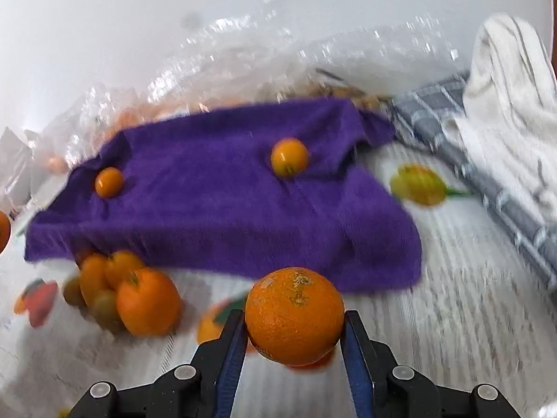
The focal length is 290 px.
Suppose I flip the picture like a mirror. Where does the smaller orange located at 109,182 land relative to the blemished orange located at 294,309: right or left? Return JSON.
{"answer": "right"}
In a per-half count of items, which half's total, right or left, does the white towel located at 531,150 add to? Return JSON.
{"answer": "right"}
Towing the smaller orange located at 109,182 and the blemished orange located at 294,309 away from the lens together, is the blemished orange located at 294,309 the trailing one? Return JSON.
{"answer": "yes"}
